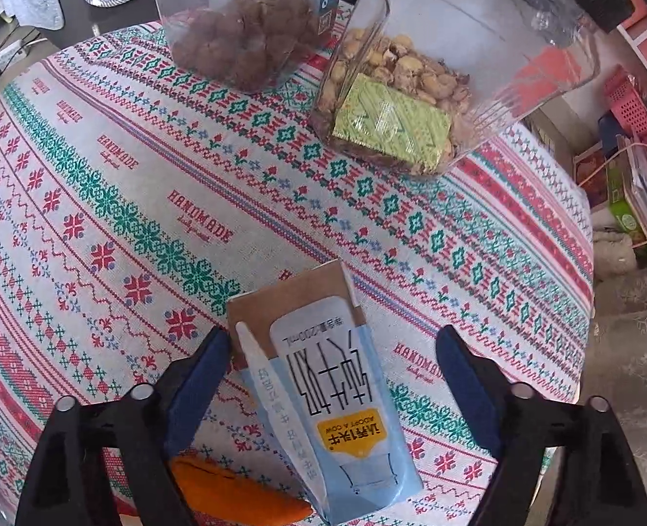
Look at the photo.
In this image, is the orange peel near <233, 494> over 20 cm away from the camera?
No.
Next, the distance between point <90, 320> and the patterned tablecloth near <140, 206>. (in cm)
6.7
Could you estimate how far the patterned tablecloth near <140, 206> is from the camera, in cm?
13.7
